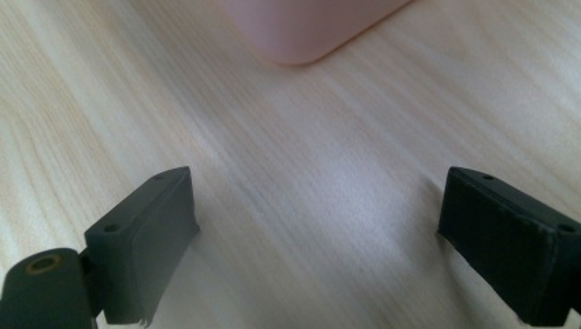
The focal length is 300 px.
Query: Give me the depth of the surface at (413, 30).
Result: about 120 mm
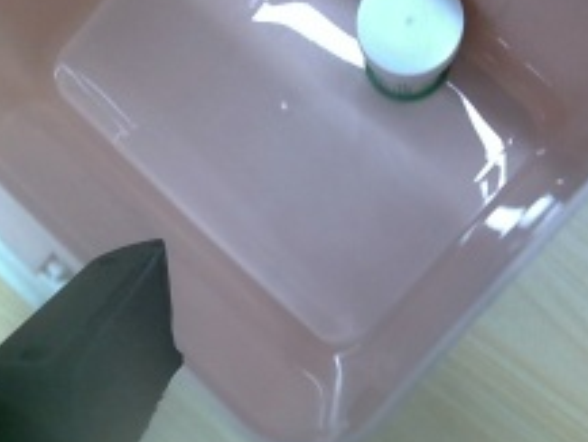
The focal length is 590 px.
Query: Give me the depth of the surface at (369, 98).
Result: about 275 mm
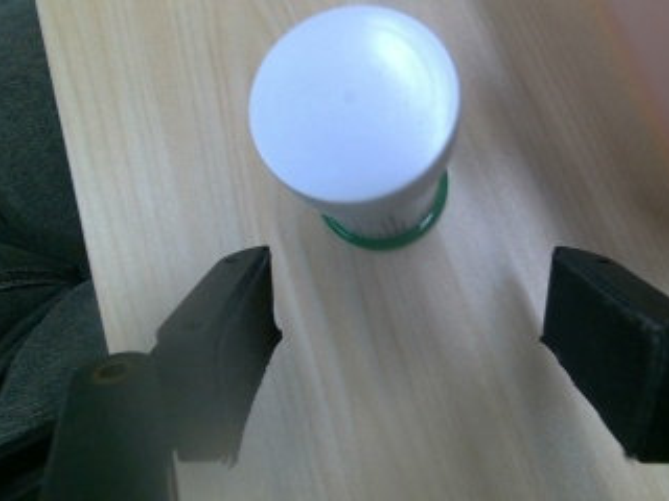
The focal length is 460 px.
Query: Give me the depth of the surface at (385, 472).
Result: about 125 mm
